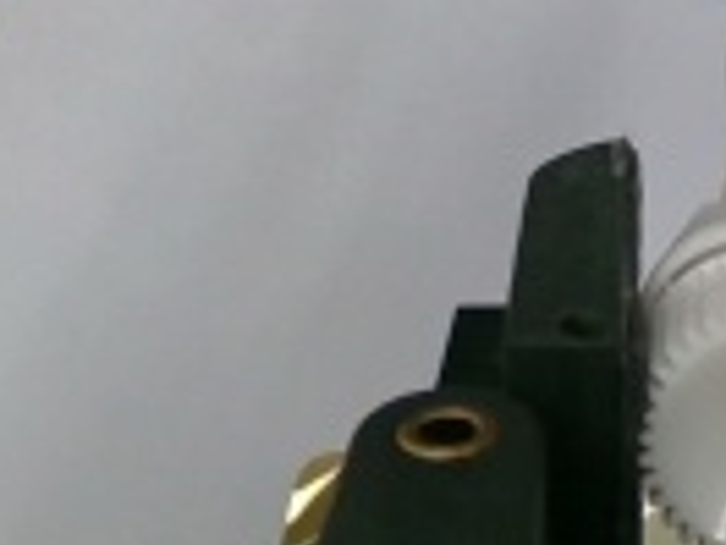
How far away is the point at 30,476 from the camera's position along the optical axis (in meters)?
0.37

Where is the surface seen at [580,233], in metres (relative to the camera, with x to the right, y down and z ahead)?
(0.017, -0.003, 0.092)

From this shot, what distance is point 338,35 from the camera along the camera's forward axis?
41.6cm

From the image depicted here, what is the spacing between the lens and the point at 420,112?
387 millimetres

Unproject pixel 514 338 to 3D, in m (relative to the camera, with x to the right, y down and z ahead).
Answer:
(0.010, 0.004, 0.079)

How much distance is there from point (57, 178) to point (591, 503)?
36.4cm

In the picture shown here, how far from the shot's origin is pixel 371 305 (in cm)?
35.6

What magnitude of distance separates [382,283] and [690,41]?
12.4 centimetres

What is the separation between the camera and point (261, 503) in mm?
337

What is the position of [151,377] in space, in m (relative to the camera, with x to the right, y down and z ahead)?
(-0.059, 0.030, 0.369)

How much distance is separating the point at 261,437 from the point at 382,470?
27.8 centimetres

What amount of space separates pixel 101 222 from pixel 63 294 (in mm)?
26

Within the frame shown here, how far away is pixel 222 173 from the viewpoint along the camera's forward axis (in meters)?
0.40

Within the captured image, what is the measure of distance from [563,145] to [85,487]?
0.17m

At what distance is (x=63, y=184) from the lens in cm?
42.1

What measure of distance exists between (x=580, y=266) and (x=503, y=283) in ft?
0.85

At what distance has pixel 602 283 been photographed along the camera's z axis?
8.4cm

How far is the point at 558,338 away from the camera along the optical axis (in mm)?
78
